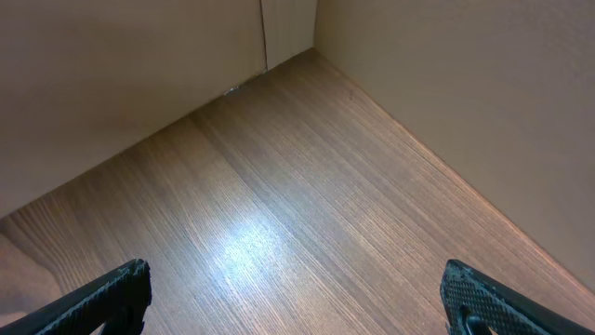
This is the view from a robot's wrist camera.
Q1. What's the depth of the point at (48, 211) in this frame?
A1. about 0.454 metres

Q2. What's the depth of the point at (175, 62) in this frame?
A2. about 0.462 metres

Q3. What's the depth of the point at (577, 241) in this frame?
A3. about 0.379 metres

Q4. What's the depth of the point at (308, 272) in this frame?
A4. about 0.412 metres

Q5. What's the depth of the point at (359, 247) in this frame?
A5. about 0.430 metres

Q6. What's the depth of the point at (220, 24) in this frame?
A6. about 0.467 metres

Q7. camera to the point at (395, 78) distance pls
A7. about 0.484 metres

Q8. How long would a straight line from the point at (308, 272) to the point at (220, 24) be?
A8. about 0.393 metres

